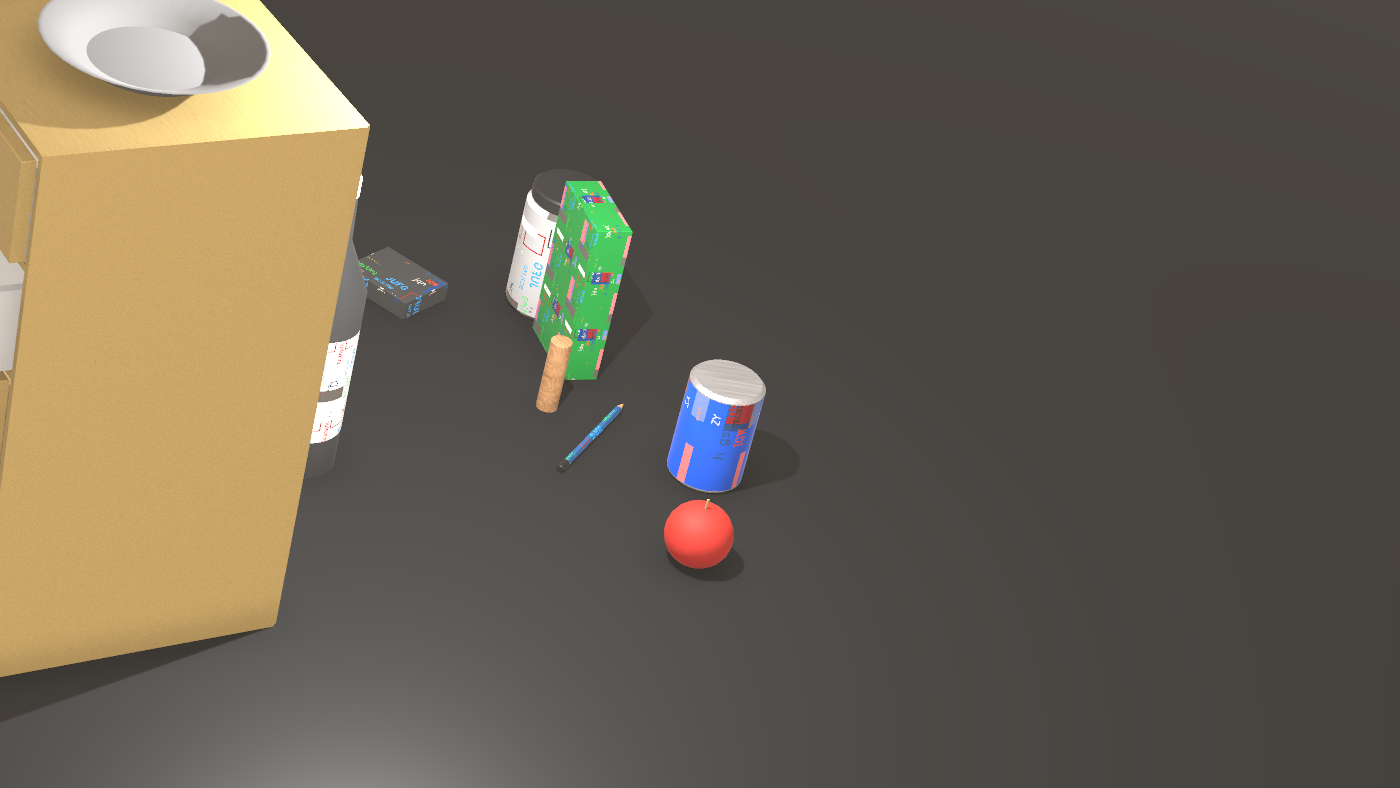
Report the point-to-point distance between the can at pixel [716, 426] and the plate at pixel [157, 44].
73 centimeters
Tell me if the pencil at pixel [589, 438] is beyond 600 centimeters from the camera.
no
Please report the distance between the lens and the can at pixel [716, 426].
293 centimeters
